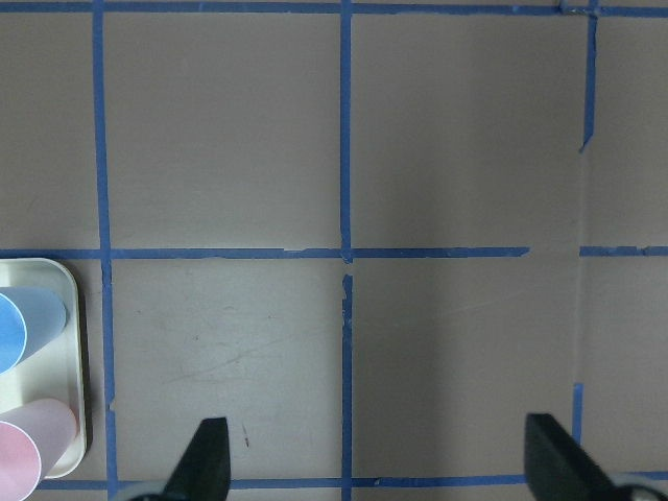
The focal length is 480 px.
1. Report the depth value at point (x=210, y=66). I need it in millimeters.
Roughly 466 millimeters.
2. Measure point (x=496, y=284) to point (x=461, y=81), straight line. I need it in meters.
Roughly 0.204 meters.
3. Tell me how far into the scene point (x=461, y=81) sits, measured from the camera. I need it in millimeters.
Roughly 474 millimeters.
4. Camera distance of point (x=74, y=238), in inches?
Roughly 18.7 inches.
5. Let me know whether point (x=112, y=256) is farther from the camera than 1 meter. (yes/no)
No.
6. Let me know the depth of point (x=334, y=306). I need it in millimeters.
Roughly 486 millimeters.
